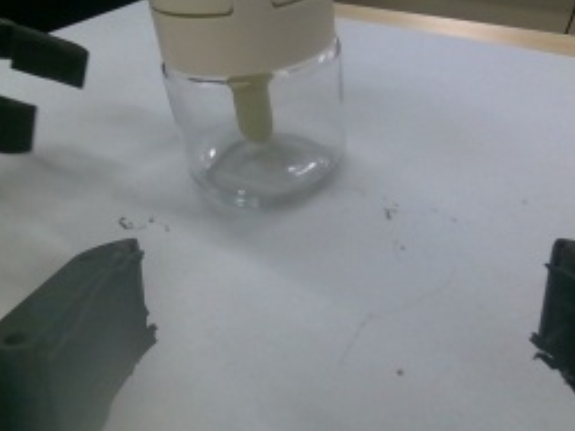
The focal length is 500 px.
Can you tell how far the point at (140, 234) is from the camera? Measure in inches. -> 9.5 inches
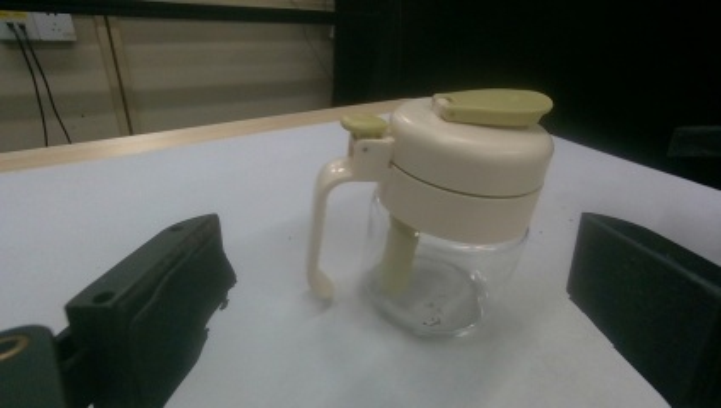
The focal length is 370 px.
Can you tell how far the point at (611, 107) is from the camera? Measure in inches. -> 29.9 inches
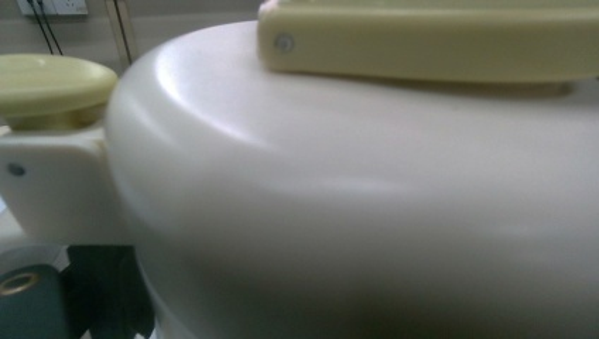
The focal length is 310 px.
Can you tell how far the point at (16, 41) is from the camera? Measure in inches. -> 37.9 inches
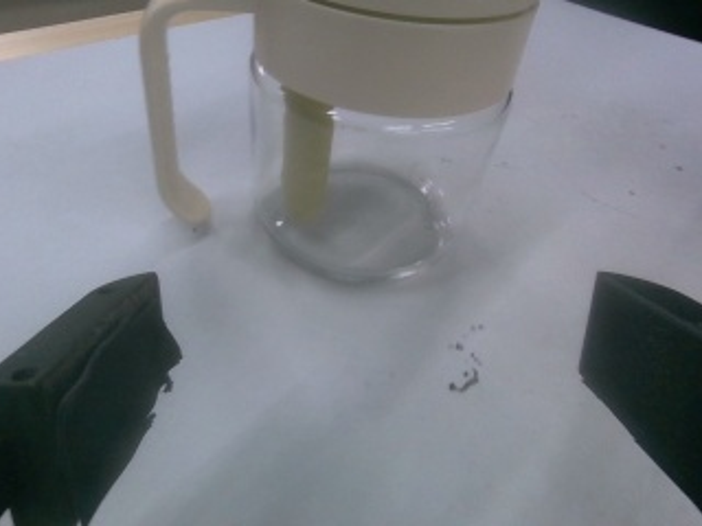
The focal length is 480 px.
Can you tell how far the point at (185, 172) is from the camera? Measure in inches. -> 8.3 inches
